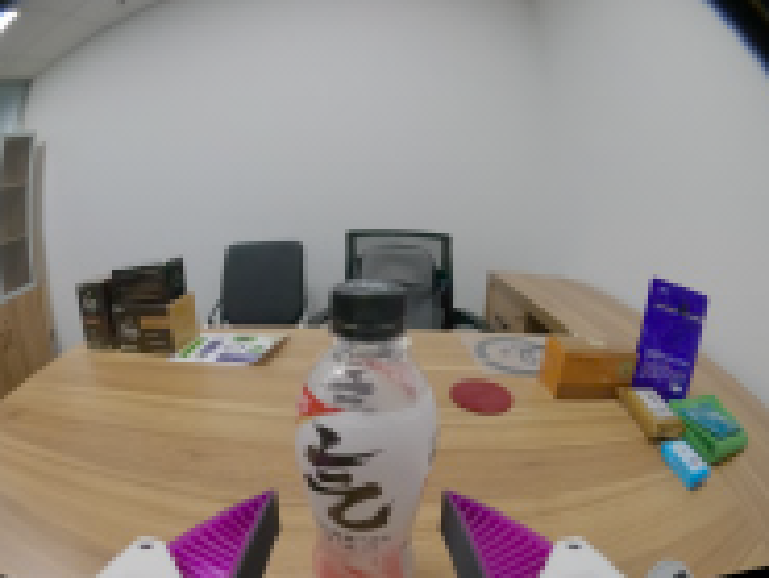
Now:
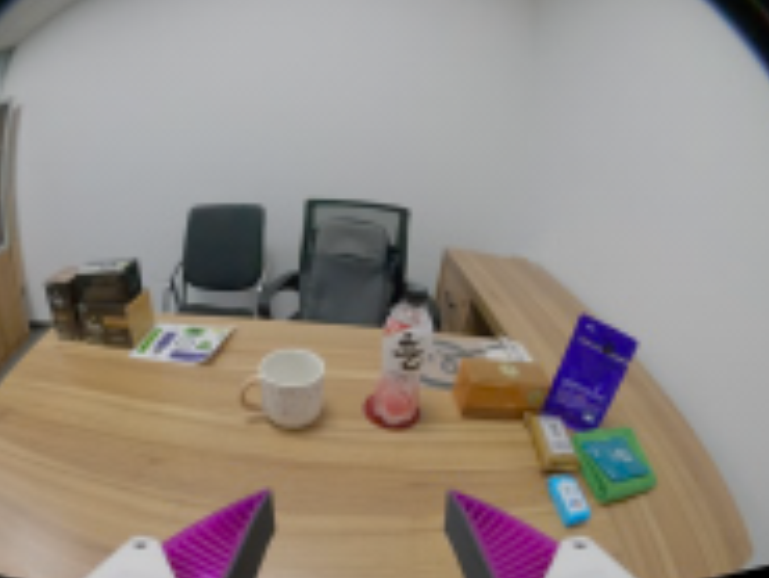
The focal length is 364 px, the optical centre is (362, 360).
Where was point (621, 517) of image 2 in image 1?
[730, 475]
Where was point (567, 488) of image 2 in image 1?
[682, 449]
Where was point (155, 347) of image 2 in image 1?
[200, 352]
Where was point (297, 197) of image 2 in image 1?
[335, 232]
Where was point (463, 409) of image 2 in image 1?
[556, 389]
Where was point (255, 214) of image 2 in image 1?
[296, 249]
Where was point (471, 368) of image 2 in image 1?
[560, 344]
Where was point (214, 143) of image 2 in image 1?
[247, 182]
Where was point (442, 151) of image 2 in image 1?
[474, 178]
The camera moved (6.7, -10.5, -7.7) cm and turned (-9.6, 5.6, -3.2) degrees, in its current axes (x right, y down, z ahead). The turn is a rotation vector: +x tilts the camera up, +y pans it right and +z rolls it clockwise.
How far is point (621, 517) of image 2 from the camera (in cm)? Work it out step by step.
Match in image 1: (730, 475)
Lens distortion: too large to triangulate
Estimated depth ≈ 40.4 cm
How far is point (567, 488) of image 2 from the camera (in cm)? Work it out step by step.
Match in image 1: (682, 449)
Lens distortion: too large to triangulate
Estimated depth ≈ 43.3 cm
